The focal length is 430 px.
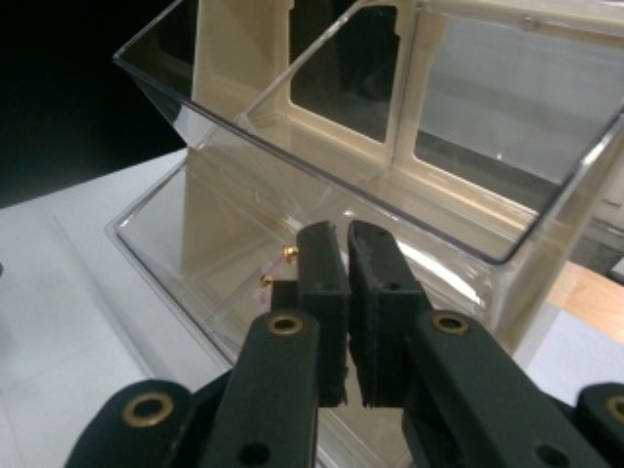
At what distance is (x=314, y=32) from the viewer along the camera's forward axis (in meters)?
0.321

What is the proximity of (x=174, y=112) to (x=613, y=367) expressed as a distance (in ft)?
1.205

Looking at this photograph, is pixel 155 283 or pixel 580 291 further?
pixel 580 291

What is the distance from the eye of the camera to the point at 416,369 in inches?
2.94

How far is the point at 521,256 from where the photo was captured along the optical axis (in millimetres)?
119

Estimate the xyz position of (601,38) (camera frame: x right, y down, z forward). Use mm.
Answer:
(96, -65, 141)

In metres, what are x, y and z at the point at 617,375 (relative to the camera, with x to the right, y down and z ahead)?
(0.230, 0.107, 0.322)

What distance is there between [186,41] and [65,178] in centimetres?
42.9

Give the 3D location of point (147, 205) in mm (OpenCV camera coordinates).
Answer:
(-128, -22, 326)

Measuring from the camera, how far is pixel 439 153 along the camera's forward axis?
278mm

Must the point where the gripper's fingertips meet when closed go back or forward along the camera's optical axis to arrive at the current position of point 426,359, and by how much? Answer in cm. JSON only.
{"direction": "back", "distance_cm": 4.5}

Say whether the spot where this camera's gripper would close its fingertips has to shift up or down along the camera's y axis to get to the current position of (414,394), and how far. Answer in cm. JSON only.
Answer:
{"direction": "down", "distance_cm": 2.2}

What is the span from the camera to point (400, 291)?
0.252ft

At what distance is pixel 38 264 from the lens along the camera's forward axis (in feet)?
1.318

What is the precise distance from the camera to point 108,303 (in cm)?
36.7

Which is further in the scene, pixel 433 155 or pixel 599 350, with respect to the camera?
pixel 599 350

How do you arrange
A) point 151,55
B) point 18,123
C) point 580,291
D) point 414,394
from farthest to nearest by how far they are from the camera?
point 18,123 → point 580,291 → point 151,55 → point 414,394

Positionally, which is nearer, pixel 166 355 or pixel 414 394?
pixel 414 394

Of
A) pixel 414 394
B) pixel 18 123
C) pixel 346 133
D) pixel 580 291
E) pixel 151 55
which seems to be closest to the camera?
pixel 414 394

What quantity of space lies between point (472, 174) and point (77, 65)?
0.546 metres

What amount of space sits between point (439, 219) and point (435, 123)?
0.060 m

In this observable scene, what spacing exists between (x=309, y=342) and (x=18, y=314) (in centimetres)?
38.4

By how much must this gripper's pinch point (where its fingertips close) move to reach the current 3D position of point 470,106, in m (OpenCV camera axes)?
(0.087, -0.082, 0.139)

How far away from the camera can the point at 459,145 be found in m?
0.268

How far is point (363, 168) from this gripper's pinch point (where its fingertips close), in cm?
19.7

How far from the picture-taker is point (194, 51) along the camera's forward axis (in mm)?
298

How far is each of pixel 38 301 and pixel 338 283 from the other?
1.245 ft
